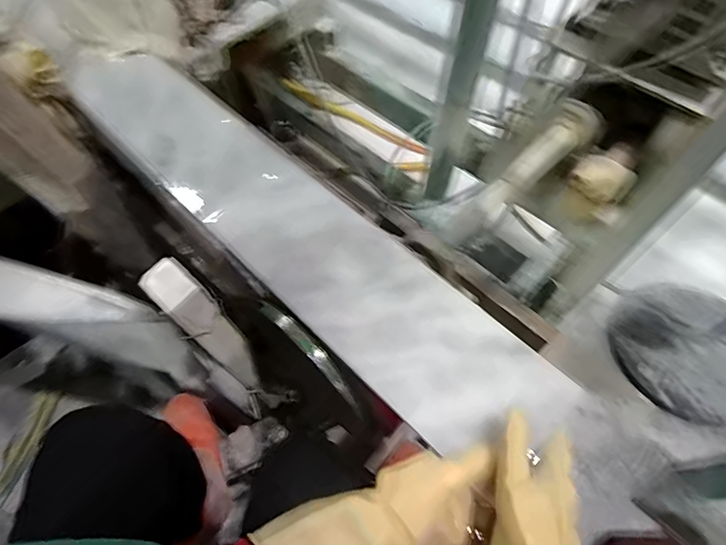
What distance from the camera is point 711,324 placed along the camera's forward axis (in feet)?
3.856

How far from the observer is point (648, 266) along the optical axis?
1.618 meters

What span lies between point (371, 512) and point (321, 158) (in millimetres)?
1421

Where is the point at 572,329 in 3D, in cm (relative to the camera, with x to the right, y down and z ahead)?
(61.1, 16.8, 133.8)

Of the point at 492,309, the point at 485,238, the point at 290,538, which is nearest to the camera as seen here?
the point at 290,538

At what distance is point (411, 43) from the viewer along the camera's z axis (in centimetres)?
171.7

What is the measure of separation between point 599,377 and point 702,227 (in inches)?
26.87

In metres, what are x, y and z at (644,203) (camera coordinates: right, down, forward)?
(0.459, -0.112, 0.756)

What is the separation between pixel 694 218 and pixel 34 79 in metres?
1.832

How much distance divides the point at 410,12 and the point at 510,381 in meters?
2.174

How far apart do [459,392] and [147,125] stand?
57.5 centimetres

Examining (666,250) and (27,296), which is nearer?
(27,296)

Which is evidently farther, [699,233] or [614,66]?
[699,233]

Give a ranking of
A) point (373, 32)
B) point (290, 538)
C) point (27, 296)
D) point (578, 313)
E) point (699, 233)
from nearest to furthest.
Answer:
point (290, 538) → point (27, 296) → point (578, 313) → point (699, 233) → point (373, 32)

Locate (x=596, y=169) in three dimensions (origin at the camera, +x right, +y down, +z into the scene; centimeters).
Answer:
(39.8, -17.6, 78.7)

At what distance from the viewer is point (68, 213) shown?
0.760m

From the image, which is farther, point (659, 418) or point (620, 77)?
point (659, 418)

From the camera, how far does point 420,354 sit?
19.06 inches

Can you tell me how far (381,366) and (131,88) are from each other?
58.1 cm

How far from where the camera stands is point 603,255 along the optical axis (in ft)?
2.696

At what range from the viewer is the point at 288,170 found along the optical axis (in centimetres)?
60.8

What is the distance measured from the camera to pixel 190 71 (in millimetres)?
841

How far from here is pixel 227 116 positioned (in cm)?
65.9
